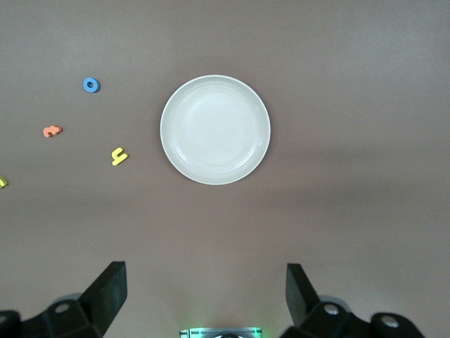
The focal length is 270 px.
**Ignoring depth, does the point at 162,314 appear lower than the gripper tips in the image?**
Yes.

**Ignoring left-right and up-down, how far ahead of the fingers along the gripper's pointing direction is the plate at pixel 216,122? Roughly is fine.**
36 cm.

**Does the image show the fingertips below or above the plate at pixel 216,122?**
Below.

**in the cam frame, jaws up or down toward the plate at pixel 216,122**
Up.

